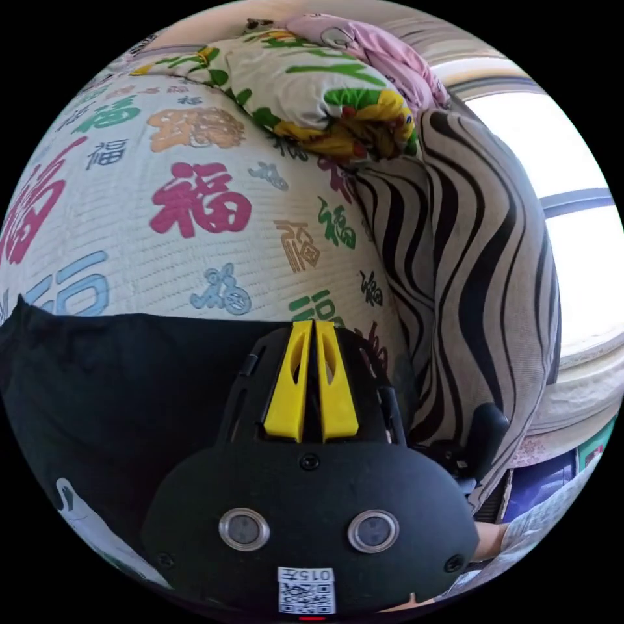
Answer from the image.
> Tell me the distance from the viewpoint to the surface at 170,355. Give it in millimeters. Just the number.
126
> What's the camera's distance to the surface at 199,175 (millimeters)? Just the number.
162
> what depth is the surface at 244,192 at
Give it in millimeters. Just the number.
204
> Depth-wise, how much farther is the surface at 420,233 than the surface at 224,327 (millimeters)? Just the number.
173
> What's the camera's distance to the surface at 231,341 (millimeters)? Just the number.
165
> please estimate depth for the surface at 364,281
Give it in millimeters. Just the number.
360
